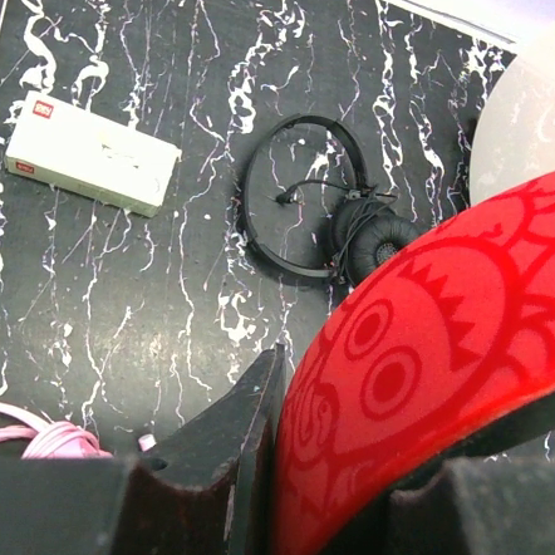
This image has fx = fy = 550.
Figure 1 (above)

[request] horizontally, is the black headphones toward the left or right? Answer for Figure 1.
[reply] right
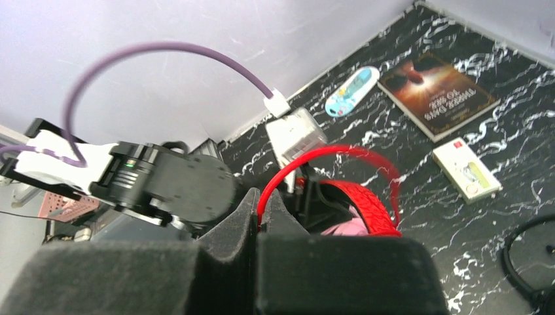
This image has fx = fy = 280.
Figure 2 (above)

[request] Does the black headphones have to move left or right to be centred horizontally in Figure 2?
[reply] left
